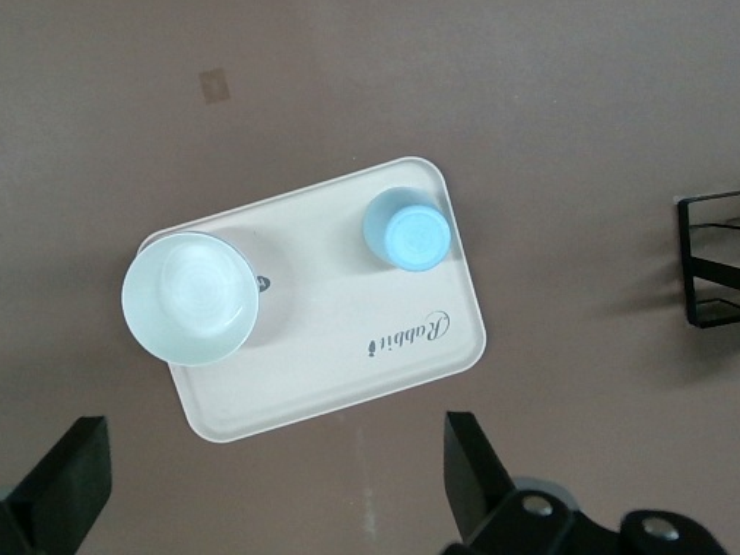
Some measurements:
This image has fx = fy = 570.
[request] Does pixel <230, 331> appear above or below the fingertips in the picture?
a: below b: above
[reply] b
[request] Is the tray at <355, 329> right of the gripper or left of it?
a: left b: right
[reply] b
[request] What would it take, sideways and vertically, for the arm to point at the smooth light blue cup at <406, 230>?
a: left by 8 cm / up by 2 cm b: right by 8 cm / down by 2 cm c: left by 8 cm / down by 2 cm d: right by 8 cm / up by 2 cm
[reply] d
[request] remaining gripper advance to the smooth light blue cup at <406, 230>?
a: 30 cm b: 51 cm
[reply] a
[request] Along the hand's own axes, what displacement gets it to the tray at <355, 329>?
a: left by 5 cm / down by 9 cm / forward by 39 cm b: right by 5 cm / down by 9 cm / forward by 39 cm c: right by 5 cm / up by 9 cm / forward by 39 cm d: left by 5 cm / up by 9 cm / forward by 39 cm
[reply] b
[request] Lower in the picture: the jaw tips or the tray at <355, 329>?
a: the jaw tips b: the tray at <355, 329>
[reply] a
